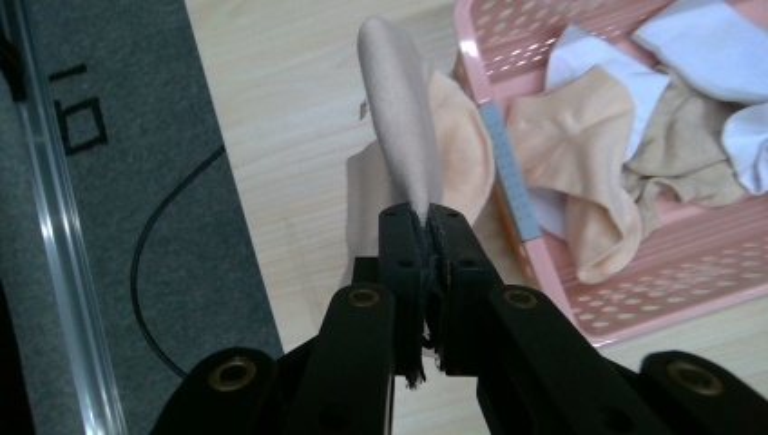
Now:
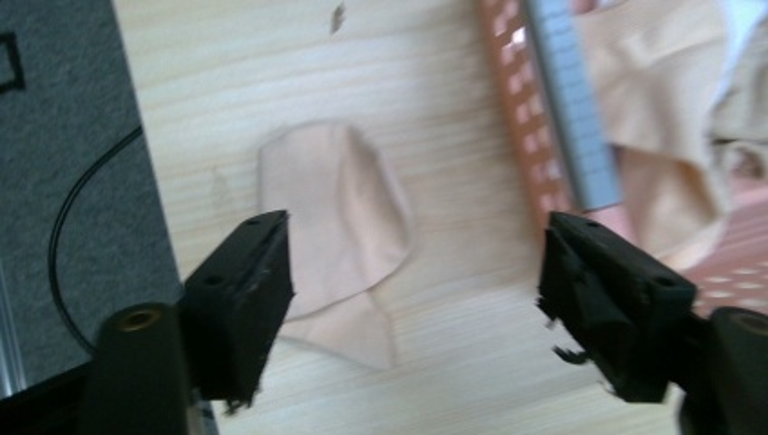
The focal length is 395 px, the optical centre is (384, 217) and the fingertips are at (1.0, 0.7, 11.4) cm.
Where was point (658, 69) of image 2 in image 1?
[583, 136]
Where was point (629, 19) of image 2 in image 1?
[564, 100]
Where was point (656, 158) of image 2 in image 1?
[582, 199]
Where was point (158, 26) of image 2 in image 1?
[245, 125]
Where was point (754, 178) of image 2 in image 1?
[676, 202]
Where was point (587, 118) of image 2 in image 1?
[510, 176]
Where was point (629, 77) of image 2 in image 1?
[565, 141]
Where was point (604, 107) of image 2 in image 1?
[549, 163]
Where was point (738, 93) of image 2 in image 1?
[653, 142]
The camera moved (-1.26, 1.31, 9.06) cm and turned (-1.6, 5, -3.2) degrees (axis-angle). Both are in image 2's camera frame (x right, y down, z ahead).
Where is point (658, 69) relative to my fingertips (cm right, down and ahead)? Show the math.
Match in image 1: (583, 136)
Lens distortion: small
With the camera's turn undone = (583, 136) rotated by (1.6, -5, 3.2) degrees = (547, 138)
Parallax in x = 547 - 658 = -111 px
Pixels from centre = 547 - 384 = 163 px
Depth = (focal length · move right - pixels from centre · move ahead) / parallax = (395 · (-1.26) - 163 · 9.06) / (-111) = (-497.7 - 1476.78) / (-111) = -1974.48 / (-111) = 17.8 cm
Right of the camera ≈ 12.5 cm
Down from the camera ≈ -6.8 cm
From the fingertips = (right, down, depth) - fingertips = (12.5, -6.8, 17.8) - (1.0, 0.7, 11.4) = (11.5, -7.5, 6.4) cm
Between the fingers? no
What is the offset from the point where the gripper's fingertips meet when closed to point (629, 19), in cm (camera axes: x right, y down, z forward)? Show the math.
Match in image 1: (564, 100)
Lens distortion: small
With the camera's turn undone = (564, 100) rotated by (1.6, -5, 3.2) degrees = (531, 101)
Parallax in x = 531 - 629 = -98 px
Pixels from centre = 531 - 384 = 147 px
Depth = (focal length · move right - pixels from centre · move ahead) / parallax = (395 · (-1.26) - 147 · 9.06) / (-98) = (-497.7 - 1331.82) / (-98) = -1829.52 / (-98) = 18.7 cm
Right of the camera ≈ 11.8 cm
Down from the camera ≈ -9.5 cm
From the fingertips = (right, down, depth) - fingertips = (11.8, -9.5, 18.7) - (1.0, 0.7, 11.4) = (10.8, -10.2, 7.3) cm
Between the fingers? no
